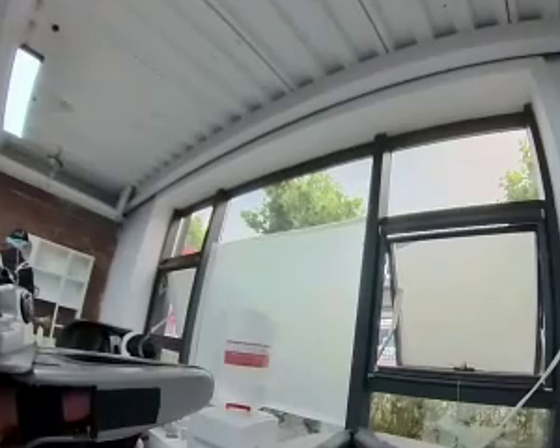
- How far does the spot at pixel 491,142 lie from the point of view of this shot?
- 1336 mm
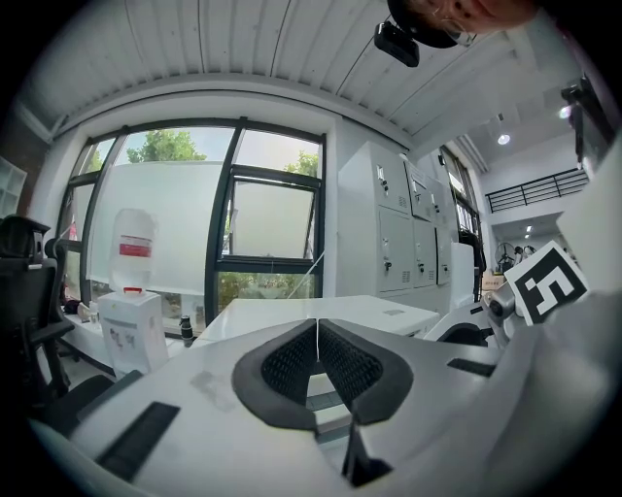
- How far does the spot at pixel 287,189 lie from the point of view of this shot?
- 1370 mm
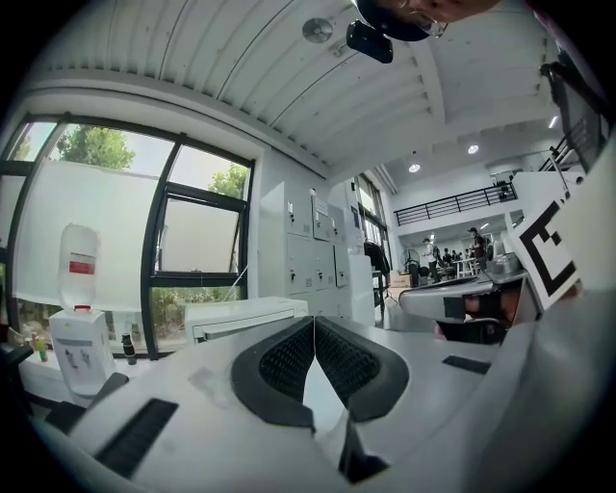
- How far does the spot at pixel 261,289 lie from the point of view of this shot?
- 1195 mm
